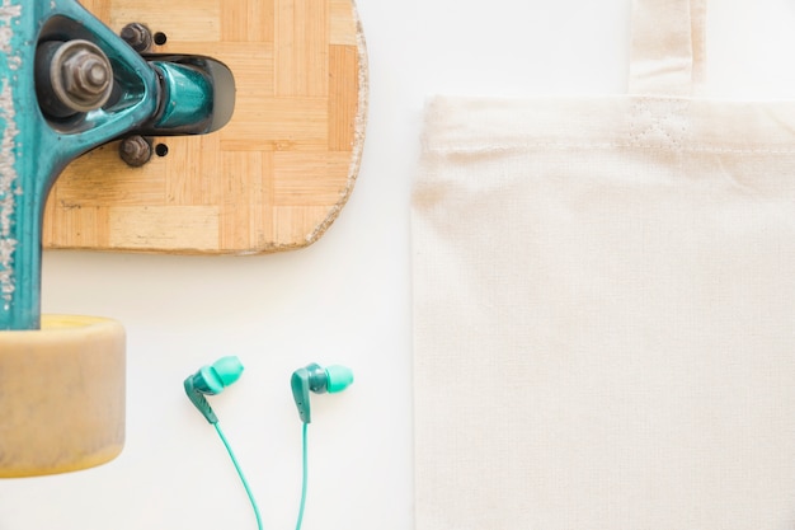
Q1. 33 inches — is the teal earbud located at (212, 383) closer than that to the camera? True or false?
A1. true

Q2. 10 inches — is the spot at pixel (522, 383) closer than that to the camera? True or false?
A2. false

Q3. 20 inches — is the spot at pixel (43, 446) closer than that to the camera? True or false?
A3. true

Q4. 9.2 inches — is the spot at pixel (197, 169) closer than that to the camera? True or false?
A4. false

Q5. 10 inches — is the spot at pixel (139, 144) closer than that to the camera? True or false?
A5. false

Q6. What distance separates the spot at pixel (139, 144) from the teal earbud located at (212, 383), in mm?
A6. Somewhere around 91 millimeters.

